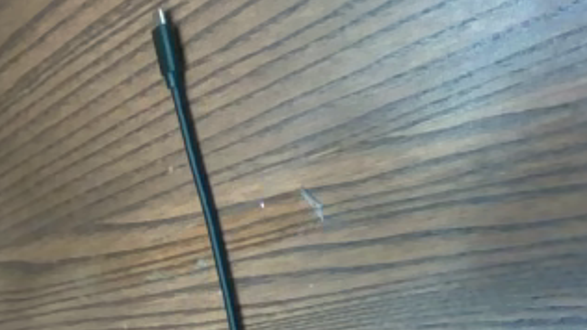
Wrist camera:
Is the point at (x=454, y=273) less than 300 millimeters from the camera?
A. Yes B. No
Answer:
A.
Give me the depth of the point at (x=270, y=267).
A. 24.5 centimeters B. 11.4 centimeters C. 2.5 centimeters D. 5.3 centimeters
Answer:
A.
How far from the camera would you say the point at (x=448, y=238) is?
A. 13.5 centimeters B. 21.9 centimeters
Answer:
B.
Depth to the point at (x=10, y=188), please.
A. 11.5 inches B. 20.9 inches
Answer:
A.
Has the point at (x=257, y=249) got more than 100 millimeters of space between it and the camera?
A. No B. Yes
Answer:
B.
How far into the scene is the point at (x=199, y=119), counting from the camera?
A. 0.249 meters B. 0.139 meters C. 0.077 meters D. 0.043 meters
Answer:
A.
